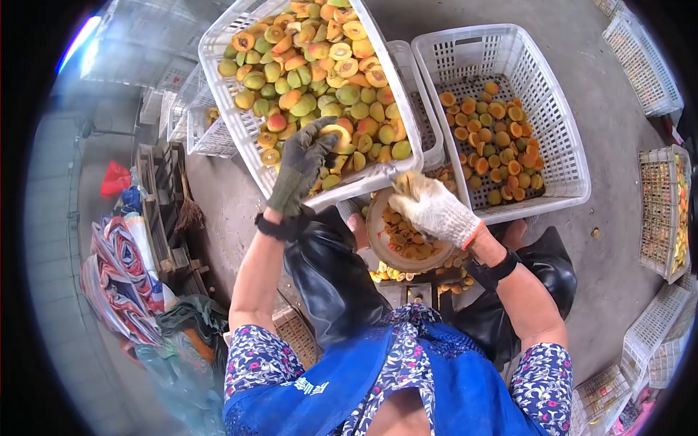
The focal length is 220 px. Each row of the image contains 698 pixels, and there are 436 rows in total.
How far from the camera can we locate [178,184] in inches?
53.14

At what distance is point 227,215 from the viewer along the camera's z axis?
111.6 cm

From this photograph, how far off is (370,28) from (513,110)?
0.570 meters

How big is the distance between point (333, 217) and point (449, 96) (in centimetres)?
56.4

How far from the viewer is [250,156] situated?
432mm

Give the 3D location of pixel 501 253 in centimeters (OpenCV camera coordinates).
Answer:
(17.9, 3.7, 25.3)

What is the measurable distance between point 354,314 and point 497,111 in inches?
29.06

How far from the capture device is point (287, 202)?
1.008 feet

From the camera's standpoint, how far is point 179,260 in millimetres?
1127

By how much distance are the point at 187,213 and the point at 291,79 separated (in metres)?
1.343

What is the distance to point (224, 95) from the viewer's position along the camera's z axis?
0.363 m

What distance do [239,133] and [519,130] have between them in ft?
2.617

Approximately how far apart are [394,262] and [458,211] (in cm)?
36.4

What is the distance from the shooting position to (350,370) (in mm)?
221

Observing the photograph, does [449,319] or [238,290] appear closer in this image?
[238,290]

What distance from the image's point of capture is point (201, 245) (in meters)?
1.232

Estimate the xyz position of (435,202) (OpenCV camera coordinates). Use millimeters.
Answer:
(91, -30, 278)

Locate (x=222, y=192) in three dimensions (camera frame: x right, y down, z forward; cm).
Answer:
(-83.9, -19.4, 111.6)

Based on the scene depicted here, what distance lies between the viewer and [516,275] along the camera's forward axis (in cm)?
24.1
